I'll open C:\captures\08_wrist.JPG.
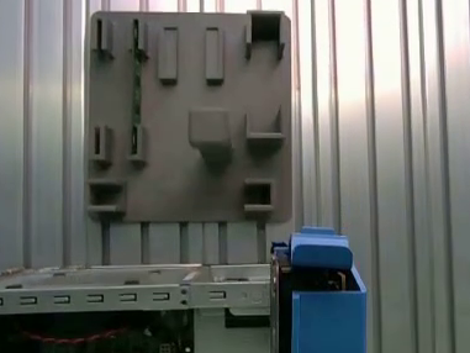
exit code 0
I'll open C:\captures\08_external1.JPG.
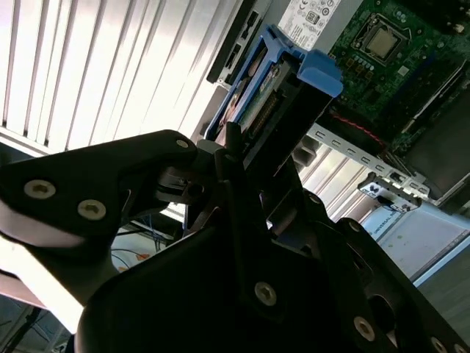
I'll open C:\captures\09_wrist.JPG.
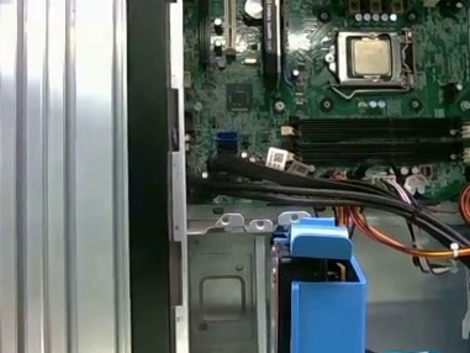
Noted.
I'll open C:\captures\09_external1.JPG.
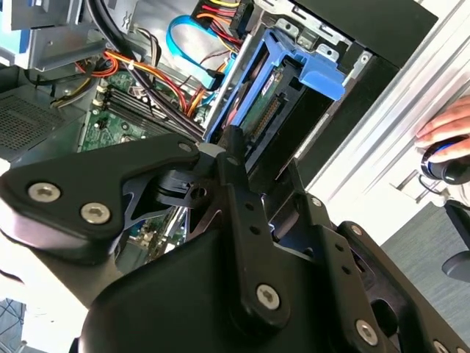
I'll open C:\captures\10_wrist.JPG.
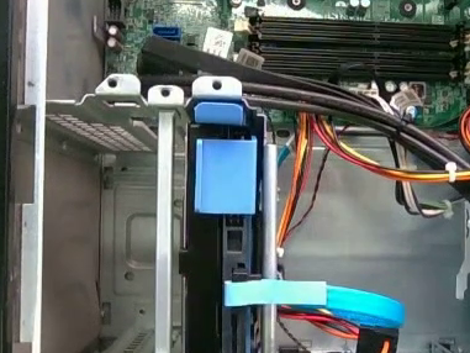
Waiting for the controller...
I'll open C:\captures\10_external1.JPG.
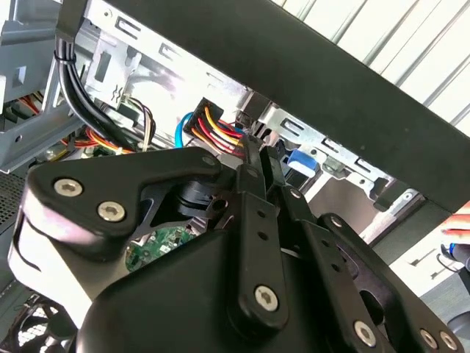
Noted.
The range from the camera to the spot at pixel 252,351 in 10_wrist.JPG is 17.6 centimeters.
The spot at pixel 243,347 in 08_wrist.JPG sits 34.0 centimeters from the camera.
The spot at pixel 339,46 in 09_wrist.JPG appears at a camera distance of 40.1 centimeters.
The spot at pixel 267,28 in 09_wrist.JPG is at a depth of 33.8 centimeters.
